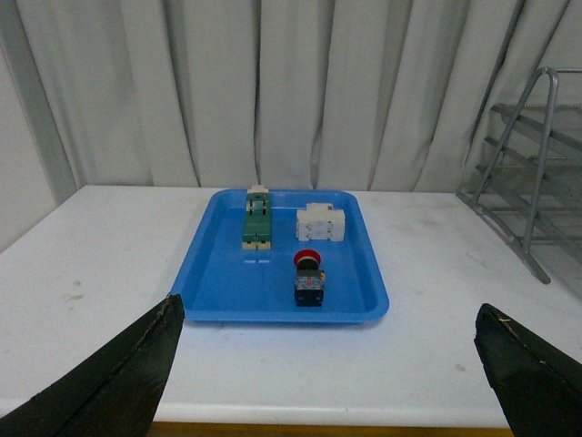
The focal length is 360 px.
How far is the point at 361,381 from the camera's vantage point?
0.368m

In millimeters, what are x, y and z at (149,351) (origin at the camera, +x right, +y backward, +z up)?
(-32, -81, -29)

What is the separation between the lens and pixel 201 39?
22.53 inches

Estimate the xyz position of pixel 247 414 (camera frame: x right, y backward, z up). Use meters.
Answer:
(-0.041, -0.342, -0.181)

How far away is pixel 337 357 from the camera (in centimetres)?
39.4

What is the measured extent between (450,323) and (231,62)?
1.666 ft

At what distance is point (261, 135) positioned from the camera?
26.10 inches

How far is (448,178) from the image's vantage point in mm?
723

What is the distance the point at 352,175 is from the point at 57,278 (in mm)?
527

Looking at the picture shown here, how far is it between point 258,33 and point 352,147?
0.255m

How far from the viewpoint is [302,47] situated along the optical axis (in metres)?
0.575

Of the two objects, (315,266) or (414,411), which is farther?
(315,266)

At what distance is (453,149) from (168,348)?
703mm

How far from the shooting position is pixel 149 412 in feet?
0.276

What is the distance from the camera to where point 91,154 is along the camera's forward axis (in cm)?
69.7

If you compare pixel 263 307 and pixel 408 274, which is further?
pixel 408 274

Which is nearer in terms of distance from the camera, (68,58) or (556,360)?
(556,360)

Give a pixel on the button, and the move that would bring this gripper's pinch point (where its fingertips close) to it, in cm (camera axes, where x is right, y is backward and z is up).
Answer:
(311, 279), offset (1.7, -35.1, -4.7)
